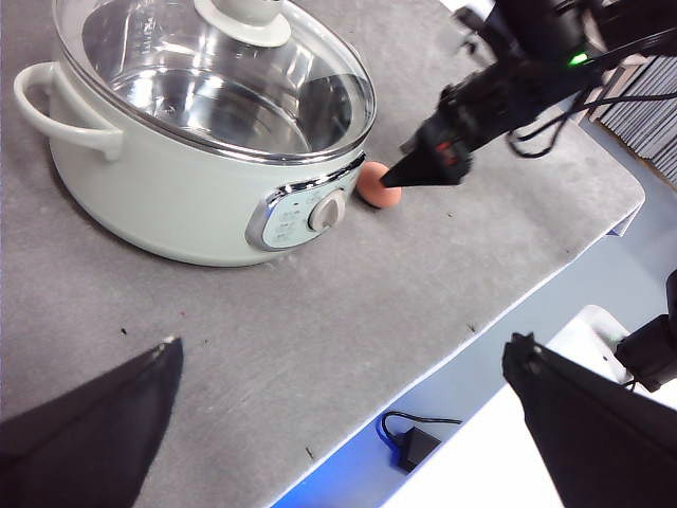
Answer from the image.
(1) Looking at the gripper, is the pot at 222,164 off to its left or its right?
Solution: left
(2) Looking at the gripper, is the egg off to its left or its right?
Solution: right
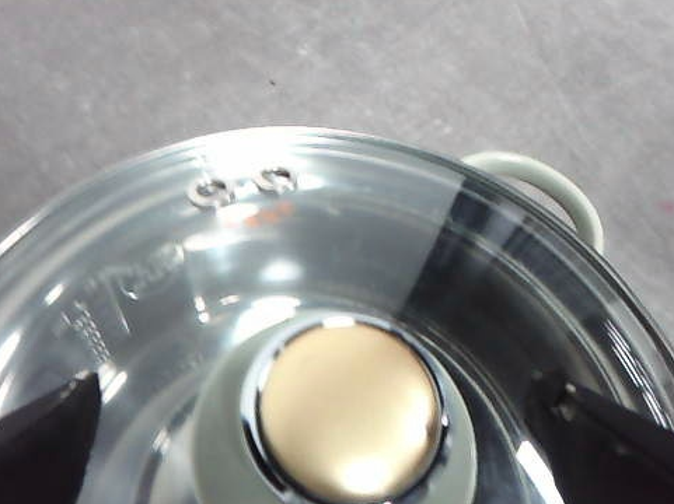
(3) Looking at the gripper, is the lid at 370,430 off to its left or its right?
Solution: right
